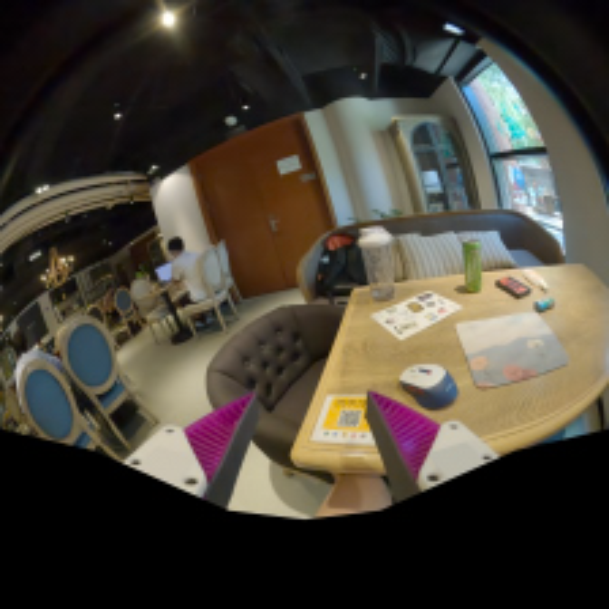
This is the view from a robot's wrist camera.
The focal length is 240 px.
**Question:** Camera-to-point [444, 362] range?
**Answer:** Roughly 39cm.

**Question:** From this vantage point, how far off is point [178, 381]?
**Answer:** Roughly 190cm.

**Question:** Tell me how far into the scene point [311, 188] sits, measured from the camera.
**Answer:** Roughly 299cm.

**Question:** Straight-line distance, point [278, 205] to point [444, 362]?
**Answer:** Roughly 320cm.

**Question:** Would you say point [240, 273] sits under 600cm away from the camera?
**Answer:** Yes.

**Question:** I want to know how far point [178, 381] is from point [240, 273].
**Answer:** Roughly 209cm.

